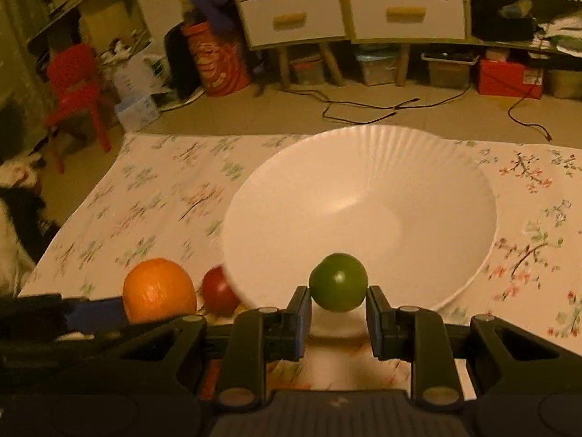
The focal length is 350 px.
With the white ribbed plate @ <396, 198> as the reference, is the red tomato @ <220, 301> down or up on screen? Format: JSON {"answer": "down"}
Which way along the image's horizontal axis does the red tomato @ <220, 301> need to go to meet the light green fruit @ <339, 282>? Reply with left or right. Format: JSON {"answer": "right"}
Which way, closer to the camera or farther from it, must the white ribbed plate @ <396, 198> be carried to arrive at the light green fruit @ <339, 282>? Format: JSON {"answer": "closer"}
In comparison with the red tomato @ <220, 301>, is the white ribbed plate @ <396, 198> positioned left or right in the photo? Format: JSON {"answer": "right"}
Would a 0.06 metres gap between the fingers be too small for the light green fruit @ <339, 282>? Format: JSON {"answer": false}
